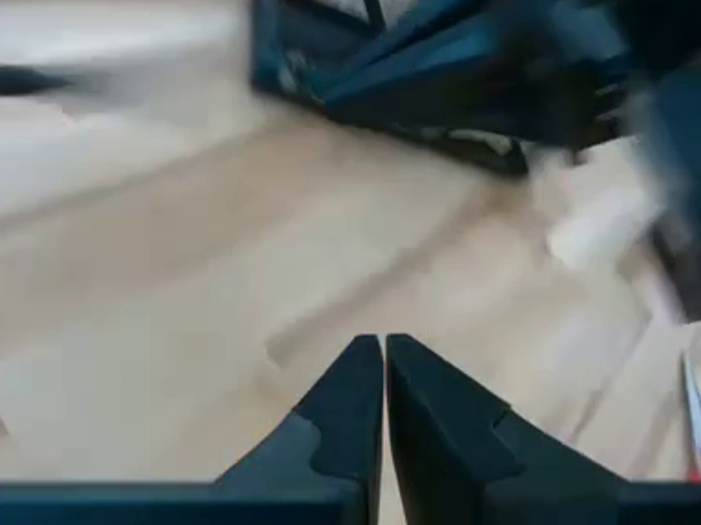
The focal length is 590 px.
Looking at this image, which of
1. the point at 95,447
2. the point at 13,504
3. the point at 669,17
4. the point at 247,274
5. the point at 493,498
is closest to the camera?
the point at 13,504

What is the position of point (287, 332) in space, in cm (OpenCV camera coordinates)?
(-2.7, 3.0, 25.4)

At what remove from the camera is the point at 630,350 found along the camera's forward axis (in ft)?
1.208

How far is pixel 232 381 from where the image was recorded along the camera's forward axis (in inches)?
9.02

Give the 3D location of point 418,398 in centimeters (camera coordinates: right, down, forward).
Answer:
(0.9, 1.8, 8.0)

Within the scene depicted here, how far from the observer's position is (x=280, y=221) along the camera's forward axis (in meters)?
0.285

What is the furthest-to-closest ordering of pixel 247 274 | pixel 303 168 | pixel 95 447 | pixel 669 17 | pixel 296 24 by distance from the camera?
pixel 296 24
pixel 303 168
pixel 247 274
pixel 95 447
pixel 669 17

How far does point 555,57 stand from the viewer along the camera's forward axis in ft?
0.515

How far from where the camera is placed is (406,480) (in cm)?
8.9

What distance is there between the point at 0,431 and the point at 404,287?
0.188 m

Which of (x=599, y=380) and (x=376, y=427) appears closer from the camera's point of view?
(x=376, y=427)

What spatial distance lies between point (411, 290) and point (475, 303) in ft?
0.134

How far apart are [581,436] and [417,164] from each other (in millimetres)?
179

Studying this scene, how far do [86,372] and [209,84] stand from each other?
0.570 ft

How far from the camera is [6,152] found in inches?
9.16

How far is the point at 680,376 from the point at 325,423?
37.8 centimetres

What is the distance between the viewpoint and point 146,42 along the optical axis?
1.005 feet

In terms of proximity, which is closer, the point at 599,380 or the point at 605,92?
the point at 605,92

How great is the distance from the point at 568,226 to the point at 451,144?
0.103 metres

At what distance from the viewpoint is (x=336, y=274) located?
285 mm

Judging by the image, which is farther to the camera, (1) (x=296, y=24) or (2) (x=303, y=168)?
(1) (x=296, y=24)

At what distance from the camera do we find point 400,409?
0.089m

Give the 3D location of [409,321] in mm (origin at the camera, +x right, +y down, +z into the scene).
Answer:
(29, 29, 292)
